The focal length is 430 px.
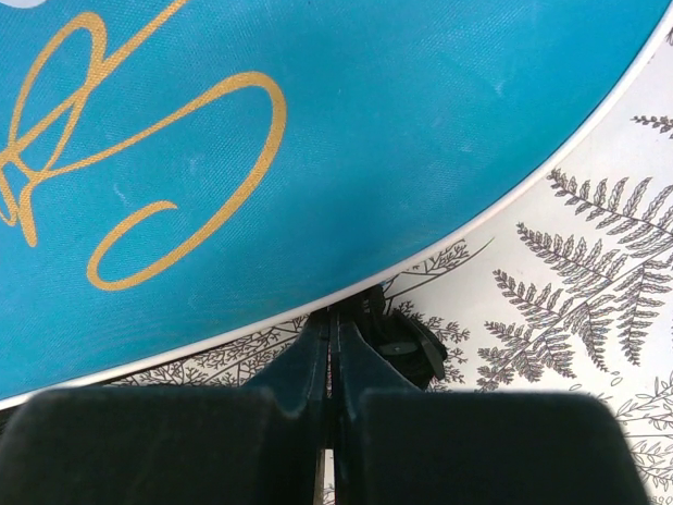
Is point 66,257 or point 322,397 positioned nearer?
point 322,397

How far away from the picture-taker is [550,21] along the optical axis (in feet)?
0.375

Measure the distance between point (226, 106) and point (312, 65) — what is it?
0.086 feet

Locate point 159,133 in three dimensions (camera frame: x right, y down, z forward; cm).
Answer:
(-5.1, -3.4, 12.2)

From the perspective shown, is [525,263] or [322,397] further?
[525,263]

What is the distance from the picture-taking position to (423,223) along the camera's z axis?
128 mm

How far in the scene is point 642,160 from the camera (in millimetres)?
137

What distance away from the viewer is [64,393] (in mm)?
34

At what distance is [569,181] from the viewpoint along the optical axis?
0.138 meters

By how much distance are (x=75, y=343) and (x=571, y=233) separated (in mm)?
168

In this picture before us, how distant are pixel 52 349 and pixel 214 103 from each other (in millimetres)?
94

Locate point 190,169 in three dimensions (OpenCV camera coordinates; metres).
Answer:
(-0.043, -0.024, 0.125)

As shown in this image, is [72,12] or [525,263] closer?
[72,12]

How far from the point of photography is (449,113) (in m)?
0.120

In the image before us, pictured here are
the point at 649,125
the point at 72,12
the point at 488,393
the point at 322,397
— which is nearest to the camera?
the point at 488,393

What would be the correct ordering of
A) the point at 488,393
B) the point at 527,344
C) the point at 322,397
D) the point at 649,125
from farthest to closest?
the point at 527,344
the point at 649,125
the point at 322,397
the point at 488,393

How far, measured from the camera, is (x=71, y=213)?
12.8 cm

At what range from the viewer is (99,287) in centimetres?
13.3

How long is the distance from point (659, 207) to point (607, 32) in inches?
2.50

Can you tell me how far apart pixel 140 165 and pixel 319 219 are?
5.5 cm

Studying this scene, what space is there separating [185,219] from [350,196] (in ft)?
0.164

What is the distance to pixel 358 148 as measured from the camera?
12.2 cm

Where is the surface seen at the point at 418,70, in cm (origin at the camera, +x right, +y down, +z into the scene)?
(2.2, -5.0, 11.7)
